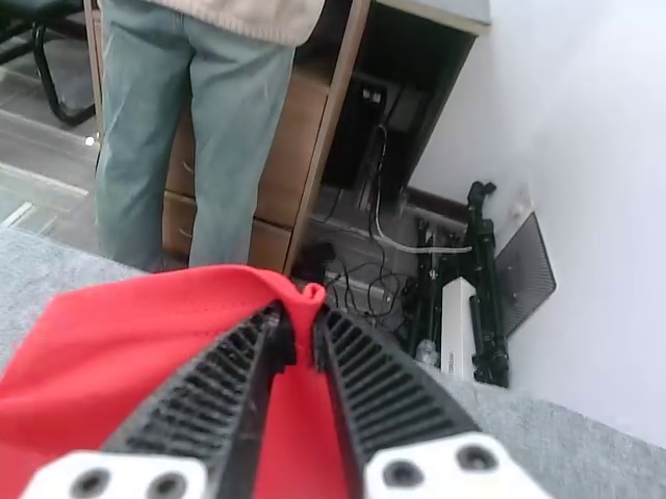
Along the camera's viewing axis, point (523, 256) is 122 cm out.
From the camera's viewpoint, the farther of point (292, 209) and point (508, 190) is point (508, 190).
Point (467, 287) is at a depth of 129 cm.
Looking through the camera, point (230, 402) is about 9 cm away.
